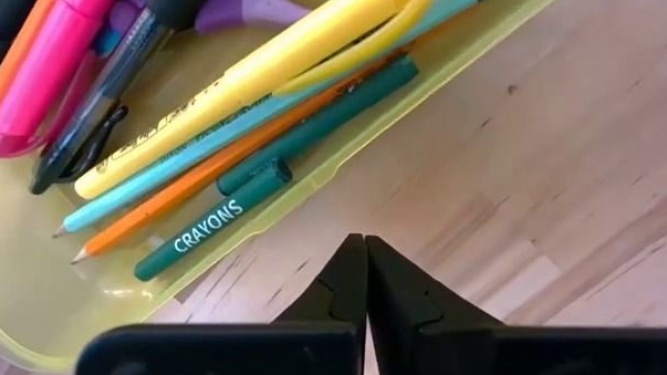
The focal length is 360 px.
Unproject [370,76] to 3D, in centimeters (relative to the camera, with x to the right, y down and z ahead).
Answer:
(1.0, -3.1, 10.2)

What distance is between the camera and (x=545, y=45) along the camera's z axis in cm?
10.3

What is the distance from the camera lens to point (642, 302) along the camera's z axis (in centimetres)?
11.6

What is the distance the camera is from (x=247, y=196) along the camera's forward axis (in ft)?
0.376

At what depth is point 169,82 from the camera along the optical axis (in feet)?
0.404

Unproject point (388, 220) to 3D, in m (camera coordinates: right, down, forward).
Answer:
(0.019, 0.011, 0.124)

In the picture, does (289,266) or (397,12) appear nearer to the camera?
(397,12)

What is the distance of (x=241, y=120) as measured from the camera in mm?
102

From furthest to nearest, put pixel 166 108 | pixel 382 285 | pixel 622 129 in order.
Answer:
pixel 166 108
pixel 622 129
pixel 382 285

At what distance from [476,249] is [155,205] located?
109 millimetres

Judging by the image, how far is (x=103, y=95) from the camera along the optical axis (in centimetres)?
11.6

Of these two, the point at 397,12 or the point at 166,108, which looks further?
the point at 166,108

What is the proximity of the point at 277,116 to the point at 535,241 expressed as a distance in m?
0.093

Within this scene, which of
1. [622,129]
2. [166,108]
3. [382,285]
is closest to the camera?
[382,285]

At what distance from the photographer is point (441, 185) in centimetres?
11.8

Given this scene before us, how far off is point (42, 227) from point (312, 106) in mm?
125

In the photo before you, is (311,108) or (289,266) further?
(289,266)

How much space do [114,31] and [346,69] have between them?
77 millimetres

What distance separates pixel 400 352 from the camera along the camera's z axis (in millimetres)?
68

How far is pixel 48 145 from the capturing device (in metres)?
0.127

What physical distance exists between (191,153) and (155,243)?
0.048 meters

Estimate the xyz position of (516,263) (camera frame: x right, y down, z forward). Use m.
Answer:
(0.062, 0.026, 0.120)

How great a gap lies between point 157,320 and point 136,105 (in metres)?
0.089
